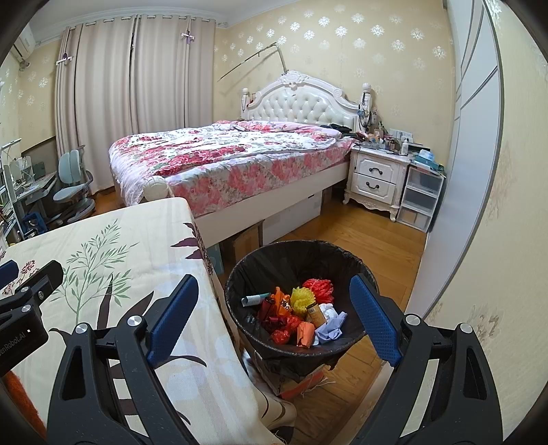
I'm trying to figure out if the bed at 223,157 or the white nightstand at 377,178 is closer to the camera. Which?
Closer: the bed
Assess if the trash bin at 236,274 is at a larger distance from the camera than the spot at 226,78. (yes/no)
no
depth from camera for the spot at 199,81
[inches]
103.9 in, roughly.
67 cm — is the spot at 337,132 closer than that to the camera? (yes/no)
no
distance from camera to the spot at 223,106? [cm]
Roughly 311.4 cm.
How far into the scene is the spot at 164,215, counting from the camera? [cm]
Roughly 42.3 cm from the viewpoint.
